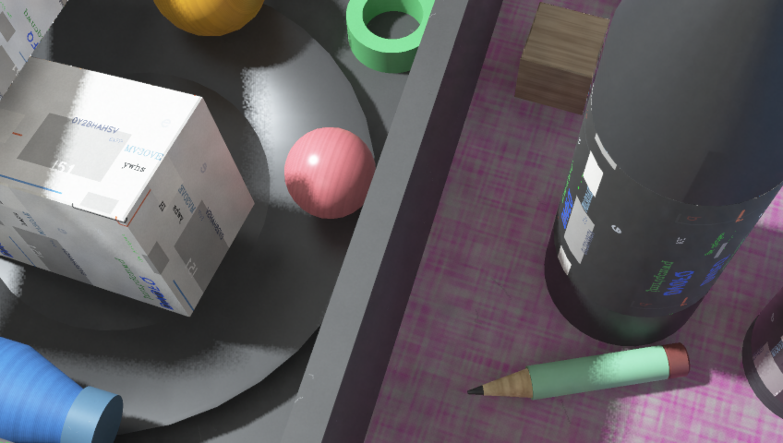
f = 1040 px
(1) please estimate depth for the ball @ [329, 173]
Solution: 466 millimetres.
(2) Check whether the distance from the camera to the block @ [560, 57] exceeds 400 millimetres. (yes/no)
Solution: Yes.
(3) The marker @ [592, 373] and the surface at [756, 149]: which is further from the camera?
Solution: The marker @ [592, 373].
(4) So how far away from us is the surface at [123, 185] in this picture?
Solution: 406 millimetres.
(5) distance from the ball @ [329, 173] to the surface at [475, 44]?
Solution: 96 millimetres.
(6) What's the depth of the surface at [557, 98] in this frame?
Solution: 534 millimetres.
(7) What distance separates the marker @ [592, 373] from the block @ [560, 57]?
Solution: 156 millimetres.
(8) Please estimate how far the surface at [756, 149] lies from the surface at [686, 440].
Solution: 194 millimetres.
